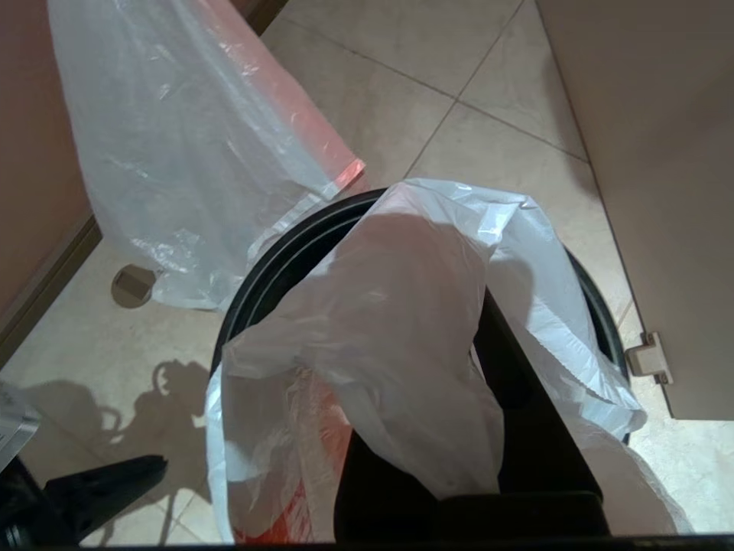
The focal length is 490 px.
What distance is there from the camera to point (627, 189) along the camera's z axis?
0.488m

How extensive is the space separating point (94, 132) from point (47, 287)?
0.820 feet

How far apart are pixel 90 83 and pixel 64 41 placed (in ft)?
0.113

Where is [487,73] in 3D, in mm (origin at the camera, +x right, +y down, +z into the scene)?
(153, -257, 615)

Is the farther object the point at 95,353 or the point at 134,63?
the point at 95,353

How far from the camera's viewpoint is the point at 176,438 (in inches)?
22.33

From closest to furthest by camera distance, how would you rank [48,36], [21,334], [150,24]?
[150,24], [48,36], [21,334]

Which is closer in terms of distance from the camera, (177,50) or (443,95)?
(177,50)

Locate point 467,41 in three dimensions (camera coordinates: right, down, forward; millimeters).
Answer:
(131, -304, 632)

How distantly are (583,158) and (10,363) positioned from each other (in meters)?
0.740

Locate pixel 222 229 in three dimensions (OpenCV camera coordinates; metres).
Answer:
(-0.134, -0.042, 0.465)

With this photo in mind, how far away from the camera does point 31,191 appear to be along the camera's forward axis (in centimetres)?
54.4

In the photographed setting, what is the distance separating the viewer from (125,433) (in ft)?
1.896

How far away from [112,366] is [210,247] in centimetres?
23.8

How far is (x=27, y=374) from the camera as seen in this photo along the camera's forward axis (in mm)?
616

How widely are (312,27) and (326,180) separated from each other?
0.439 meters

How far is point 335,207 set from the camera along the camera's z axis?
343 millimetres

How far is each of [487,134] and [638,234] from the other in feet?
0.709

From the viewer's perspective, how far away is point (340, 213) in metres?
0.342

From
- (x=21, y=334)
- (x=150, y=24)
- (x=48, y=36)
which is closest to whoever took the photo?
(x=150, y=24)

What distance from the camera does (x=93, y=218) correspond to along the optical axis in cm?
62.2

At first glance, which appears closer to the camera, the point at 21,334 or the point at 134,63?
the point at 134,63

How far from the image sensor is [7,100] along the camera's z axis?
479 mm
